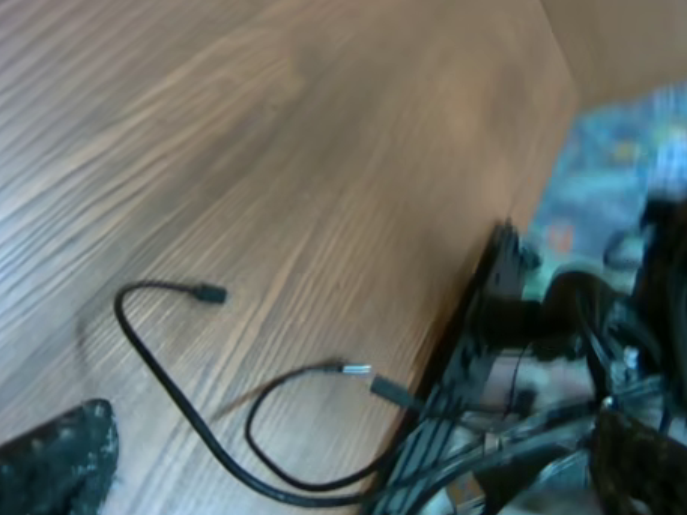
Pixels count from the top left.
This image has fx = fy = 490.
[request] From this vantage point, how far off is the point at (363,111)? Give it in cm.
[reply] about 48.9 centimetres
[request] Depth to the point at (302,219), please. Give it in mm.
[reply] about 428 millimetres
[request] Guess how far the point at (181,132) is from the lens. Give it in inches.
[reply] about 14.2 inches
